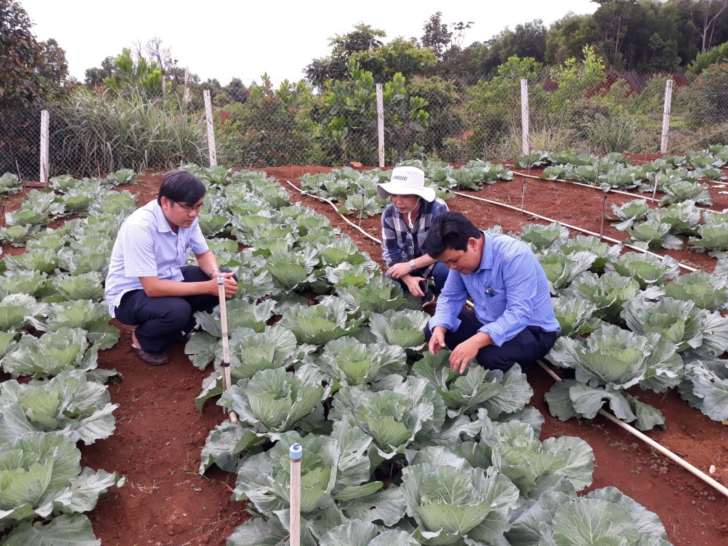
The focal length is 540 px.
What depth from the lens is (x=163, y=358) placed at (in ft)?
9.75

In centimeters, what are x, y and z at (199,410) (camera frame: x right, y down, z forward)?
(-77, 64, 251)

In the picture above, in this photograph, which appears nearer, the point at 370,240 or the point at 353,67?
the point at 370,240

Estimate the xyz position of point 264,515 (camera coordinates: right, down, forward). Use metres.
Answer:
(-0.34, 0.84, 1.86)

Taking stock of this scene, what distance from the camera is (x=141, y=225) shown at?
2.70 meters

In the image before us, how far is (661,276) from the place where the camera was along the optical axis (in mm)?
3503

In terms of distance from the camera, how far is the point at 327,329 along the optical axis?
2.72 m

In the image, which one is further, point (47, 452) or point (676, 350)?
point (676, 350)

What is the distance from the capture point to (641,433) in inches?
90.2

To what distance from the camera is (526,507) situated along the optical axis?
1772 mm

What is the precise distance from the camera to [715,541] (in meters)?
1.81

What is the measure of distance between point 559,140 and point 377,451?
31.9ft

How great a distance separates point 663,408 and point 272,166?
917 cm

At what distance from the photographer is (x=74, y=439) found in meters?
2.09

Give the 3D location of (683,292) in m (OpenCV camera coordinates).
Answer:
(1.90, 0.12, 3.18)

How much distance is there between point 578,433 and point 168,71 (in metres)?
24.9

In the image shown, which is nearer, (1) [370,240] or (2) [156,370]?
(2) [156,370]

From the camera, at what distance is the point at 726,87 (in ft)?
46.6

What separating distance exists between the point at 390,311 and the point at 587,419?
1126 mm

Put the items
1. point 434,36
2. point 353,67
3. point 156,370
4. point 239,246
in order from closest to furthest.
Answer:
point 156,370
point 239,246
point 353,67
point 434,36

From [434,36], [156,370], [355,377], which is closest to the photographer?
[355,377]

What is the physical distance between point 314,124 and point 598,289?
8531 mm

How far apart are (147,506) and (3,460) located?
1.66 ft
